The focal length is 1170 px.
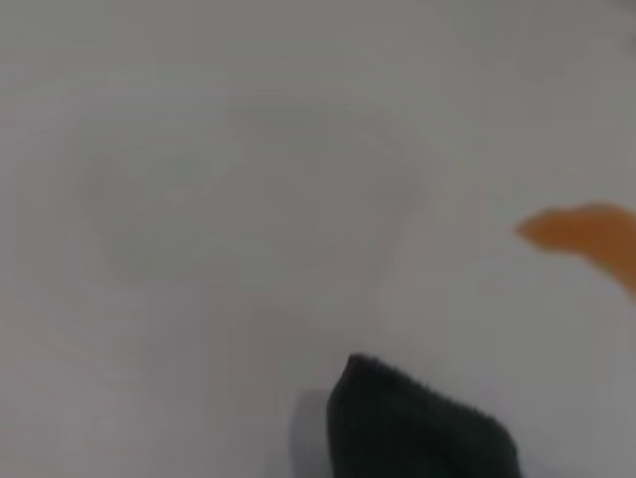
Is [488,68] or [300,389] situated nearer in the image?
[300,389]

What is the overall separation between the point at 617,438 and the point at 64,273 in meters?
0.151

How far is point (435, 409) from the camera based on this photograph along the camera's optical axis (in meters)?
0.275

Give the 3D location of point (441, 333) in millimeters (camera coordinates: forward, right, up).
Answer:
(322, 34, -26)

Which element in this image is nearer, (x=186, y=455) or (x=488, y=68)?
(x=186, y=455)

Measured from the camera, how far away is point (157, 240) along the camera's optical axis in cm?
32.1

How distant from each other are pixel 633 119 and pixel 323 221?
12.0cm

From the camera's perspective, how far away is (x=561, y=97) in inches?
15.18

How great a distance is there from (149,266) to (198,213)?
2.2cm

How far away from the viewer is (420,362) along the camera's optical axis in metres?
0.315

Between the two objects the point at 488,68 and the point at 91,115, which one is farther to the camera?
the point at 488,68

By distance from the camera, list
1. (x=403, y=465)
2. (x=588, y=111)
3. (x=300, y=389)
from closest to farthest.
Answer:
(x=403, y=465) < (x=300, y=389) < (x=588, y=111)

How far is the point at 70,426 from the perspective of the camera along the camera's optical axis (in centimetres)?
28.6

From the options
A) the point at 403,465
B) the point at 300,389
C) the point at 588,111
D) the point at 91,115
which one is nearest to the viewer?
the point at 403,465

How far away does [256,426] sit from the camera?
11.64 inches

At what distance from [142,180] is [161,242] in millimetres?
22

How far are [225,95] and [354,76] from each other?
0.044 meters

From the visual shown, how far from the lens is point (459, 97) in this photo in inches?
14.81

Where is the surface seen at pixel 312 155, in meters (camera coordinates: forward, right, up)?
(0.350, -0.002, 0.025)

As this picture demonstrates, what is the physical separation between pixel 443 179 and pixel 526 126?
1.54 inches

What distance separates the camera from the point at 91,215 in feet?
1.056

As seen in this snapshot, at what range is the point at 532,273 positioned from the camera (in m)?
0.340

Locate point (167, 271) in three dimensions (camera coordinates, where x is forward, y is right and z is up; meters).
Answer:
(0.316, -0.040, -0.009)
